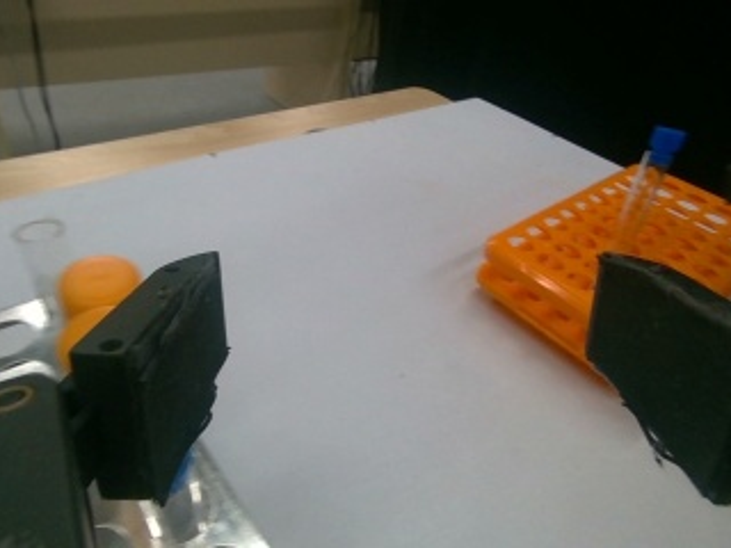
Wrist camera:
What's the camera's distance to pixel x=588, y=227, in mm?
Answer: 355 mm
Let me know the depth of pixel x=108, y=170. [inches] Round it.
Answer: 18 in
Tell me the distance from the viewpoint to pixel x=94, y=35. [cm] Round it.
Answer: 136 cm
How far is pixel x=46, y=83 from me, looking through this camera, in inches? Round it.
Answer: 53 in
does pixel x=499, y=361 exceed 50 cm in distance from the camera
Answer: nope
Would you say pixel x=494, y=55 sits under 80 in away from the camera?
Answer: yep
